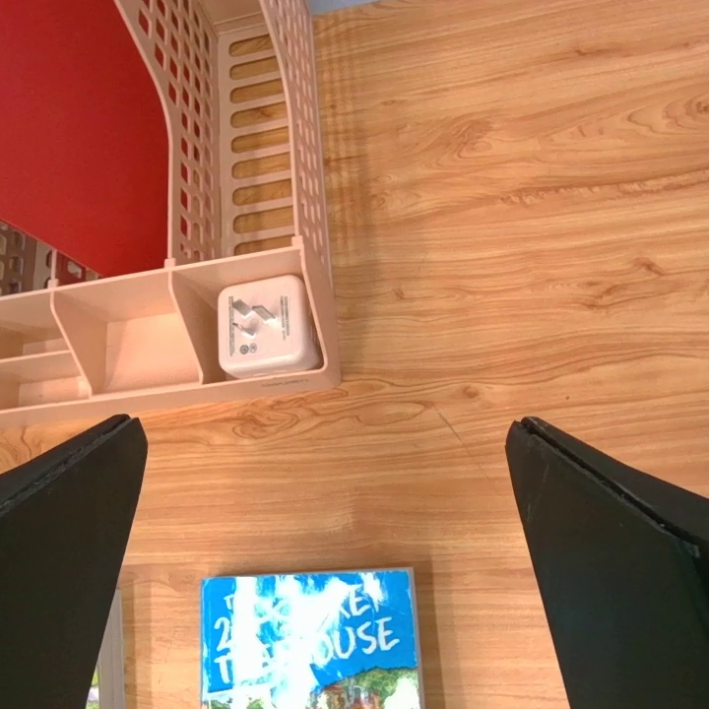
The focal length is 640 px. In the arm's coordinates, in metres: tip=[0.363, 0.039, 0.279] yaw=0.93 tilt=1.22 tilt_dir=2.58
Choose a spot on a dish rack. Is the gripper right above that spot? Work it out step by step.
Dish rack: at (5, 360)
Going straight down, the gripper lands at: (414, 514)
Gap right in the image ~ -0.259 m
Gap up in the image ~ 0.099 m
Image right, in the arm's axes = (cos(yaw), sin(yaw)) = (cos(0.93), sin(0.93)) = (0.598, 0.802)
Image up, in the arm's axes = (-sin(yaw), cos(yaw)) = (-0.802, 0.598)
Move = gap right * image right + gap up * image up = -0.259 * (0.598, 0.802) + 0.099 * (-0.802, 0.598) = (-0.234, -0.149) m
Target = tip + move = (0.363, 0.039) + (-0.234, -0.149) = (0.129, -0.110) m
Length of the move = sqrt((-0.234)**2 + (-0.149)**2) = 0.277 m
Lined up (within 0.02 m)? 0.277 >= 0.02, so no
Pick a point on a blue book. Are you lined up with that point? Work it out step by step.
Blue book: at (307, 633)
Going straight down, the gripper lands at: (414, 514)
Gap right in the image ~ -0.062 m
Gap up in the image ~ -0.067 m
Image right, in the arm's axes = (cos(yaw), sin(yaw)) = (cos(0.93), sin(0.93)) = (0.598, 0.802)
Image up, in the arm's axes = (-sin(yaw), cos(yaw)) = (-0.802, 0.598)
Move = gap right * image right + gap up * image up = -0.062 * (0.598, 0.802) + (-0.067) * (-0.802, 0.598) = (0.017, -0.090) m
Target = tip + move = (0.363, 0.039) + (0.017, -0.090) = (0.380, -0.051) m
Length of the move = sqrt(0.017**2 + (-0.090)**2) = 0.092 m
Lined up (within 0.02 m)? 0.092 >= 0.02, so no
